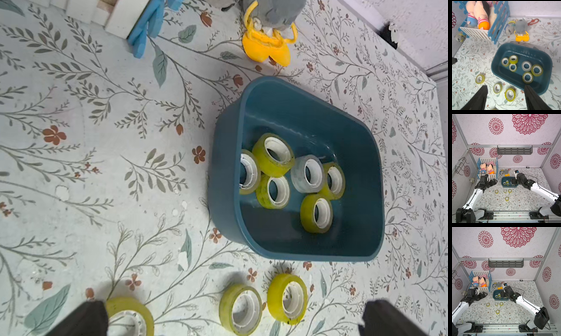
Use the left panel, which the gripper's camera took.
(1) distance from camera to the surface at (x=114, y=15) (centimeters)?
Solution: 24.8 centimeters.
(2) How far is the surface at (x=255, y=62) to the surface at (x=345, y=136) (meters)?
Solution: 0.160 meters.
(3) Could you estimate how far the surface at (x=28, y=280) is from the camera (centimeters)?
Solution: 21.7 centimeters.
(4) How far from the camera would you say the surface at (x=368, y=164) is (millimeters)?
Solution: 395 millimeters.
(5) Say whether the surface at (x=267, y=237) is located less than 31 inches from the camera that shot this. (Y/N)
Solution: Y.
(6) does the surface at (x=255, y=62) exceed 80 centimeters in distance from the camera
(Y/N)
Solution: N.
